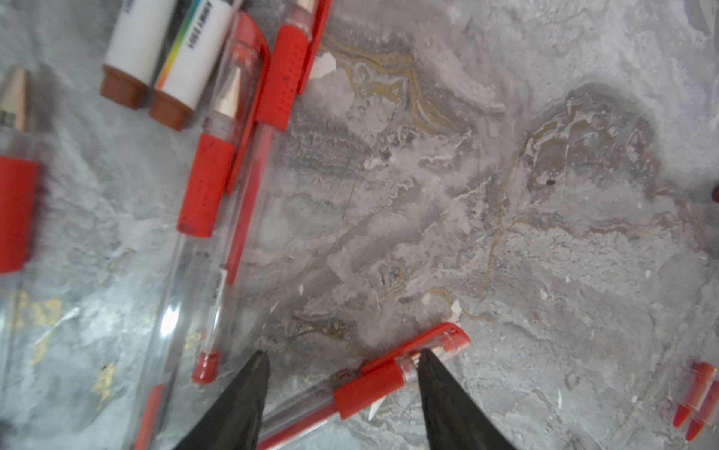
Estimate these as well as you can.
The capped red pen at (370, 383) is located 2 centimetres from the end effector's fingertips.
